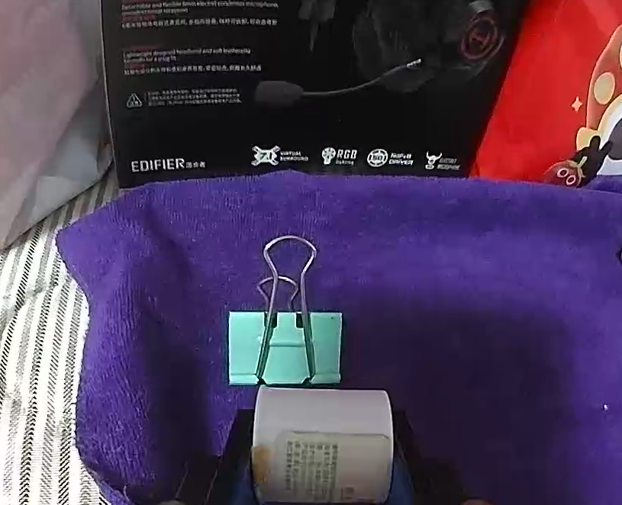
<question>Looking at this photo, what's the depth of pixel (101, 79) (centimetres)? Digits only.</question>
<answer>21.0</answer>
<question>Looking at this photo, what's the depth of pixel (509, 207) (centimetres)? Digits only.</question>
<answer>23.0</answer>
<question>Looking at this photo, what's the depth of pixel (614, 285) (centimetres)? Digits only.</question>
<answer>23.6</answer>
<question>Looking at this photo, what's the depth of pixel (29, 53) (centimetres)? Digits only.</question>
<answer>15.4</answer>
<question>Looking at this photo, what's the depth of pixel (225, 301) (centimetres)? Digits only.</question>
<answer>18.8</answer>
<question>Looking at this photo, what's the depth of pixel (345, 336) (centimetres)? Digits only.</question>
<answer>18.7</answer>
